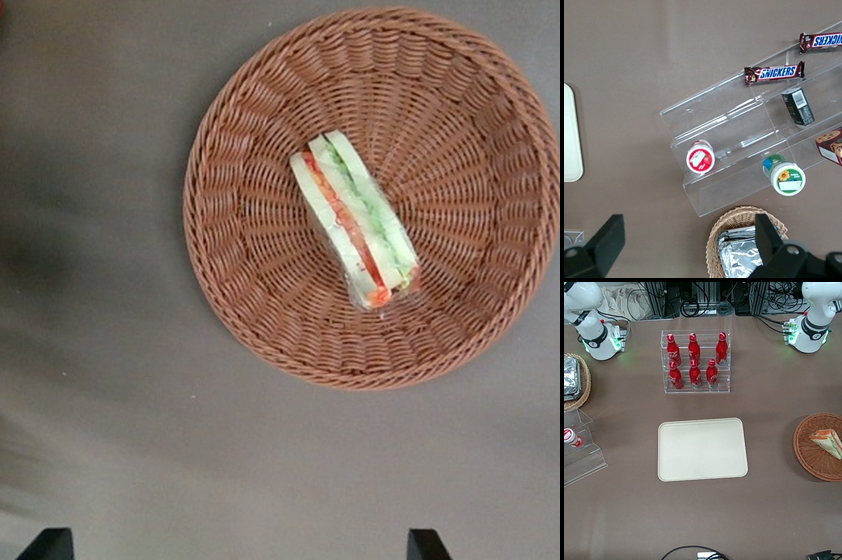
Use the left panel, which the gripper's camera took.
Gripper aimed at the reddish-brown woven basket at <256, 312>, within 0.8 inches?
No.

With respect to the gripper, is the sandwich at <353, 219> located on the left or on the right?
Pretty sure it's right.

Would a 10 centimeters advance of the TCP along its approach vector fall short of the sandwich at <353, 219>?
Yes.

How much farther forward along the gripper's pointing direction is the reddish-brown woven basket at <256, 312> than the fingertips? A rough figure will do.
0.35 meters ahead.

